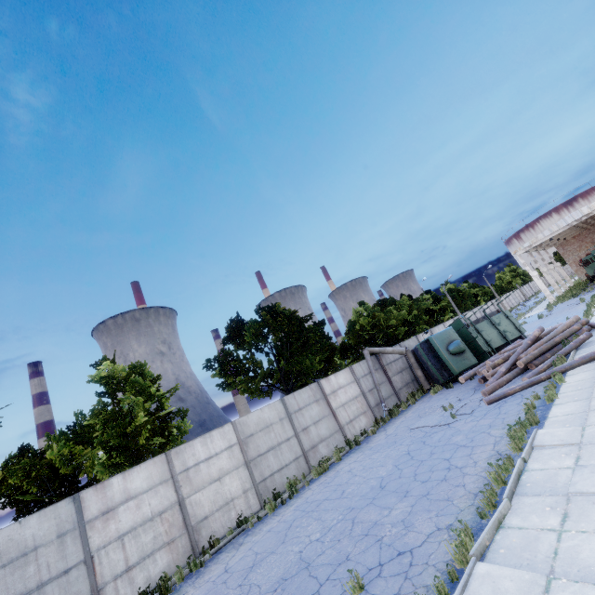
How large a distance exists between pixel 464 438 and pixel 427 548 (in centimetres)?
538

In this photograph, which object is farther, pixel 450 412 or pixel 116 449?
pixel 450 412

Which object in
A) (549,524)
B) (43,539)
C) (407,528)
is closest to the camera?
(549,524)

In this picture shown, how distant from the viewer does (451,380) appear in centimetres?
2061

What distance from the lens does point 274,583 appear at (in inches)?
276

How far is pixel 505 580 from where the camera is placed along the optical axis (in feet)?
14.3

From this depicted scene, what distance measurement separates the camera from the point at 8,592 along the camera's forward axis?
810 cm

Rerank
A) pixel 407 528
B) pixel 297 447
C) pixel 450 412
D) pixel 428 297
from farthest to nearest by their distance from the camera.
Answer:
pixel 428 297, pixel 297 447, pixel 450 412, pixel 407 528

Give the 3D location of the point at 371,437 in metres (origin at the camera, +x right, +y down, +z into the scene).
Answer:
(3.92, 7.42, 15.77)

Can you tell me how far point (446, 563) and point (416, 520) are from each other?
216 cm

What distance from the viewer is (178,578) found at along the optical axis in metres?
9.27

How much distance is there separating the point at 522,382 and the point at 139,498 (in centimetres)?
1528

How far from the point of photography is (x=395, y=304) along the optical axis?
3069 centimetres

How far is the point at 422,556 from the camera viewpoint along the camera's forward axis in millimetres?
5684

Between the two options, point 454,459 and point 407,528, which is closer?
point 407,528

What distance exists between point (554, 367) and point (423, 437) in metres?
6.20

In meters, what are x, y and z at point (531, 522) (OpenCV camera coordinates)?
(4.16, 3.99, 5.29)

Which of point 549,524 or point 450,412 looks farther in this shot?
point 450,412

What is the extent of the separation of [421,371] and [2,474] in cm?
2238

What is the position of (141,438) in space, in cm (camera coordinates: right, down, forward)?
(-620, 561, 1185)

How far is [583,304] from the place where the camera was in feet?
89.2

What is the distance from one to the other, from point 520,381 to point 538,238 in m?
34.1

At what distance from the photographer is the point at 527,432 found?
8531mm
